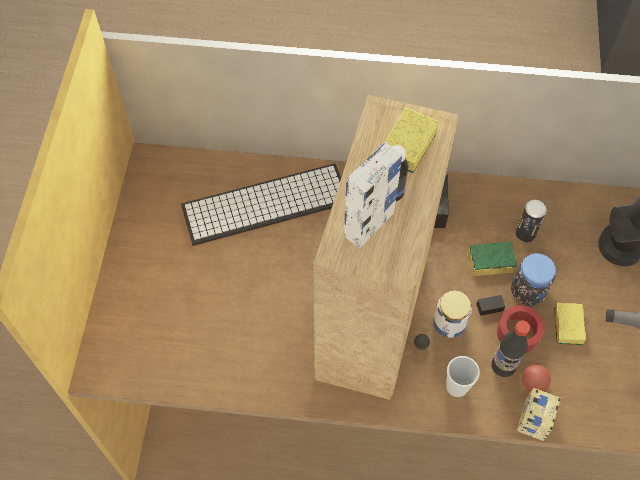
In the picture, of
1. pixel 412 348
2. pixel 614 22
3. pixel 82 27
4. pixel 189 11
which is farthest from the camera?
pixel 189 11

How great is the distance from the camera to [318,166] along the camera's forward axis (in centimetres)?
240.3

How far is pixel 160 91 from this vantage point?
2263 millimetres

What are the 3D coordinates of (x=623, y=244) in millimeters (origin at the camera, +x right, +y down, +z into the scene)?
(767, 11, 2207)

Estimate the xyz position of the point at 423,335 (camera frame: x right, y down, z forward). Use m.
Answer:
(0.251, 0.232, 2.117)

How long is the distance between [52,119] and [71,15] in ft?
7.13

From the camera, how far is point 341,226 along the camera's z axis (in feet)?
5.32

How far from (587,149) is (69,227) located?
1318mm

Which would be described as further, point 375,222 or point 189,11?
point 189,11

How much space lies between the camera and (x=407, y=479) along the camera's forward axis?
2840 mm

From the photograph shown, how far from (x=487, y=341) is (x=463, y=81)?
0.64 m

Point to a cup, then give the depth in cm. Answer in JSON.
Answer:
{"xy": [462, 375], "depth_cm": 208.5}

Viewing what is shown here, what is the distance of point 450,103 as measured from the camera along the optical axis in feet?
7.14

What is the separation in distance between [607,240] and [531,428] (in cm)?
56.3

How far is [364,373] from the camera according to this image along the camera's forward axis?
1.97 metres

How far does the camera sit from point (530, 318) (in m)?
2.15

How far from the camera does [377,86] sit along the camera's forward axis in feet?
7.06

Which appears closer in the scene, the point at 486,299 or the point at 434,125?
the point at 434,125
